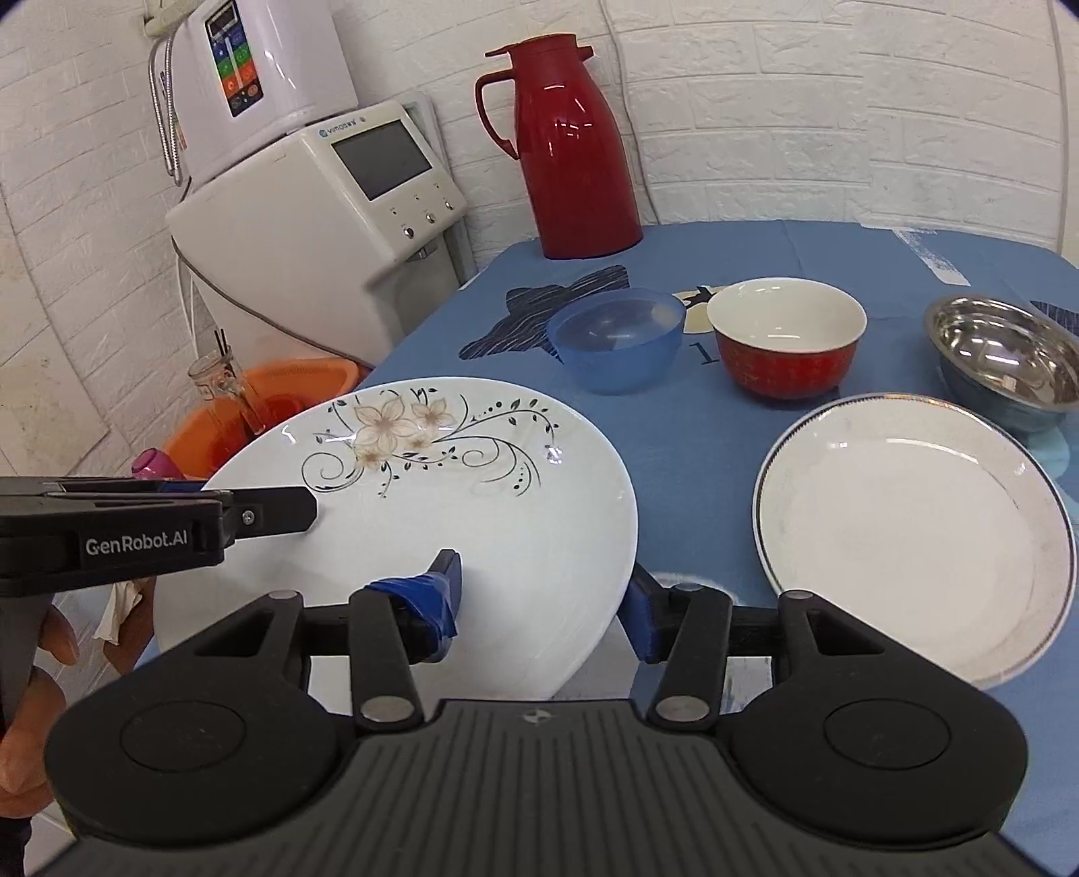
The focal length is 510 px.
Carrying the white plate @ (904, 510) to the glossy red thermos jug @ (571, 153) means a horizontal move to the left in the frame.
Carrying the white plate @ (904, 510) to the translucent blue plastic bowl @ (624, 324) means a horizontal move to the left in the frame.
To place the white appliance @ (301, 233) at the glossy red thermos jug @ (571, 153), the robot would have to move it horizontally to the right in the image.
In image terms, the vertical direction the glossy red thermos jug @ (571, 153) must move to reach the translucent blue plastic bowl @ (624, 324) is down.
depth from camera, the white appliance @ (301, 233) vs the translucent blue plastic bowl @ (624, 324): farther
